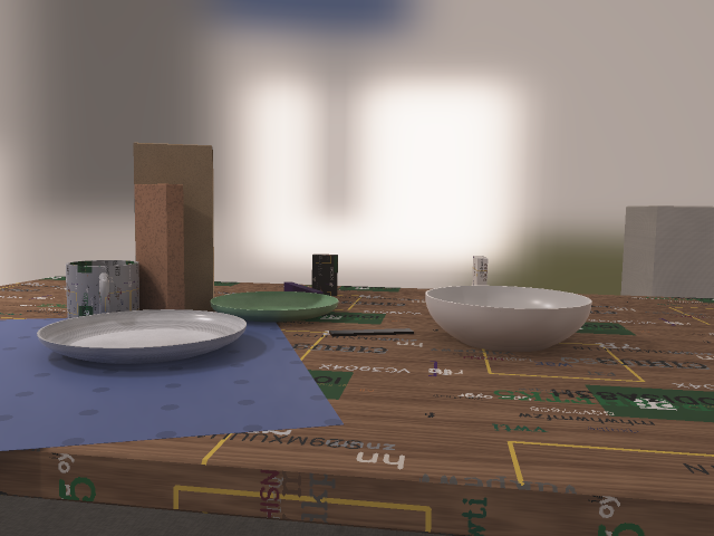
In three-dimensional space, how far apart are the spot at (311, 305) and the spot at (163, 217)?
~22.2 centimetres
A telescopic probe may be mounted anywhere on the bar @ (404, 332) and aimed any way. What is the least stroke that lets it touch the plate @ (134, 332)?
~9.2 centimetres
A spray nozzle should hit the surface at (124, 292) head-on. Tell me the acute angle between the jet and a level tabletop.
~0 deg
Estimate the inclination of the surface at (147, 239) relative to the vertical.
~0 deg
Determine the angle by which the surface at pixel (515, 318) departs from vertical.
~12 deg
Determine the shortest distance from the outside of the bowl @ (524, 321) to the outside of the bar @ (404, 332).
~2.9 centimetres
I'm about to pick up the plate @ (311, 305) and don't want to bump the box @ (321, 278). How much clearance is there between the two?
~9.8 centimetres
